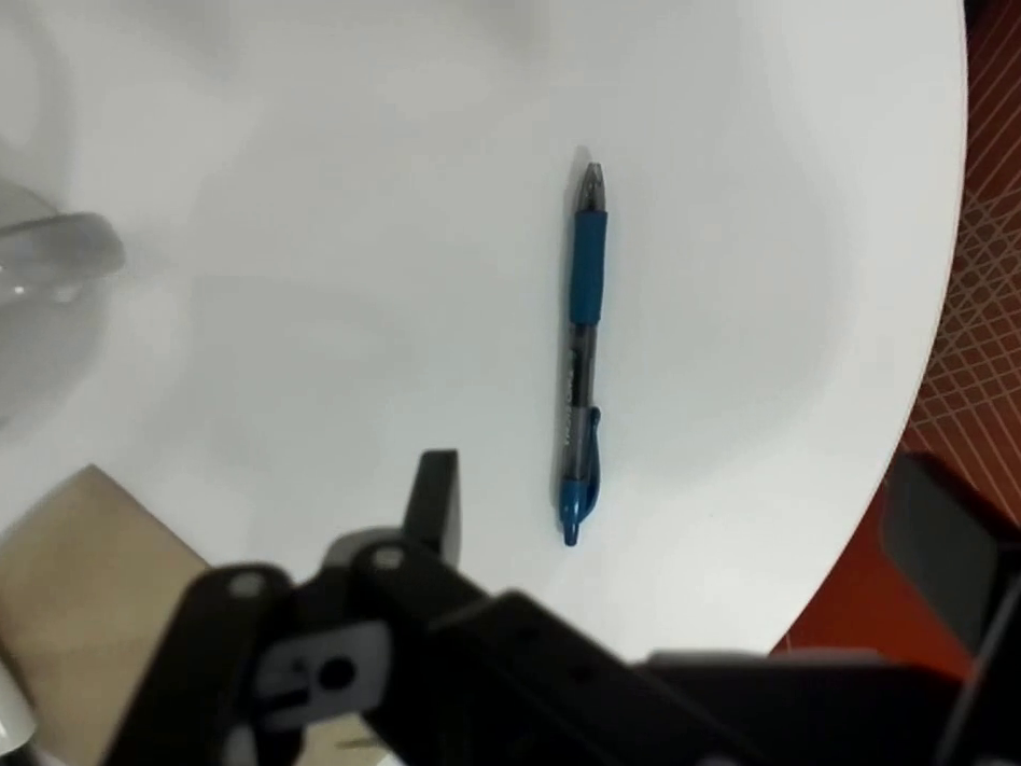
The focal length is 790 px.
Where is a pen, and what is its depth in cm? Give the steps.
Pixel: (579, 491)
Opposite edges: (576, 541), (596, 164)
Size in pixels = √((596 - 576)² + (541 - 164)²) = 378 px
True size ≈ 14.2 cm
Depth = focal length × true size / size in pixels = 790 × 14.2 / 378 = 29.7 cm
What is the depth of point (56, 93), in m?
0.250
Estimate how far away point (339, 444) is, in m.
0.295
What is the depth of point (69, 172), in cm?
25.8
